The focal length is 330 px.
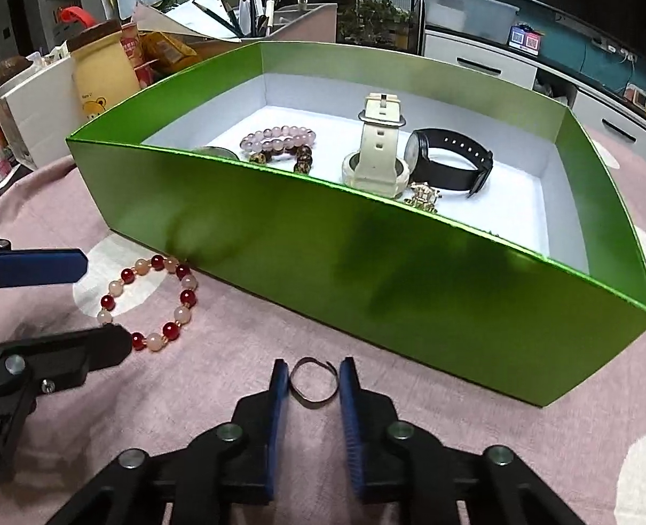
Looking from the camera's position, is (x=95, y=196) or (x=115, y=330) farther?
(x=95, y=196)

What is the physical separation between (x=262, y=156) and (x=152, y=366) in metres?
0.16

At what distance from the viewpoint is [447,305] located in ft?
0.32

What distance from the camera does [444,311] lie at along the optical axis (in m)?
0.10

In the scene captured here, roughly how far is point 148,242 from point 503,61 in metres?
1.80

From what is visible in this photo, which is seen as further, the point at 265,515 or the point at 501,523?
the point at 265,515

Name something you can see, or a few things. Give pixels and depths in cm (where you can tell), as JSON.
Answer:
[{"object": "yellow bear canister", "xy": [103, 78], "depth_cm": 24.1}, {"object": "black watch", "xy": [449, 161]}, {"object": "brown bracelet", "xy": [289, 158]}, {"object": "red-and-peach bracelet", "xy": [150, 305]}, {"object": "cream watch", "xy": [377, 153], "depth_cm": 16.5}, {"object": "table", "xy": [588, 473]}]

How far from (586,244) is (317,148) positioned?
0.20 m

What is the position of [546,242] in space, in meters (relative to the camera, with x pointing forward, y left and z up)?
(0.180, -0.148, 0.016)

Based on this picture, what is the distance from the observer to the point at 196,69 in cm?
21.1

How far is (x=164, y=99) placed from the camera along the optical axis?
196mm

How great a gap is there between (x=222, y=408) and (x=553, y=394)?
137 millimetres

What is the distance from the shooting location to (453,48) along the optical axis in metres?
1.34

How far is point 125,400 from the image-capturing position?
0.387 feet

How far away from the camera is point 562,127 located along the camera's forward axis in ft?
0.62

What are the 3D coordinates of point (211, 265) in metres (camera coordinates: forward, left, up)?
(0.153, 0.054, -0.001)

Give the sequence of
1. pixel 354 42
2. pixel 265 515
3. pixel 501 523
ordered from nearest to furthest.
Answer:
pixel 501 523
pixel 265 515
pixel 354 42

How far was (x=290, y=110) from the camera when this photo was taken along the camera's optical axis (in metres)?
0.30
